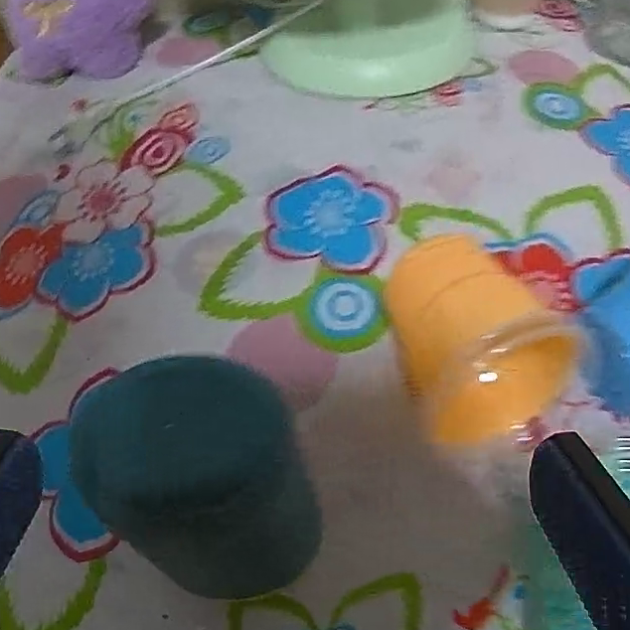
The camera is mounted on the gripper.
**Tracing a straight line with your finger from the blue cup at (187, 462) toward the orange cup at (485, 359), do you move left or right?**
right

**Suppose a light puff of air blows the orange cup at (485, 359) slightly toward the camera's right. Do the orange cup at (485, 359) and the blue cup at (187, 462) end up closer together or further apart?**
further apart

